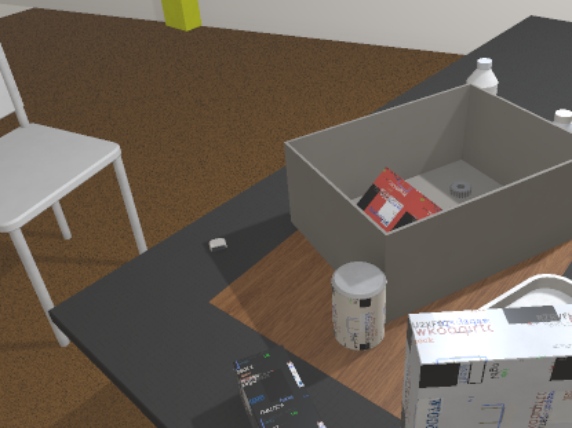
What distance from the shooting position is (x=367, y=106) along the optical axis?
9.162ft

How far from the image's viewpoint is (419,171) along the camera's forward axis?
3.845ft

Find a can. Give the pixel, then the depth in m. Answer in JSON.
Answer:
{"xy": [359, 304], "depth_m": 0.773}

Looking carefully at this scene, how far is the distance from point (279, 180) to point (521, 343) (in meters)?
0.78

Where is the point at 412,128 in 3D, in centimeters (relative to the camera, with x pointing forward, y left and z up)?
(110.3, -23.9, 16.1)

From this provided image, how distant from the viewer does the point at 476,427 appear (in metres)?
0.51

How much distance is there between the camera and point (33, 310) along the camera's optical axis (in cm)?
183.3

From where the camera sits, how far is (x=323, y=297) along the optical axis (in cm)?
92.2

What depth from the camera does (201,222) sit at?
1.11 meters

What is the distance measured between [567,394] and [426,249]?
355 mm

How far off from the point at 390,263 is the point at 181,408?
343mm

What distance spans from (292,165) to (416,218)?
0.733 feet

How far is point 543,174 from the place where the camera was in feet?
2.81

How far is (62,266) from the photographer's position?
1999 mm

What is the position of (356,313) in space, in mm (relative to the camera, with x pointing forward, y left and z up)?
(783, -94, -133)
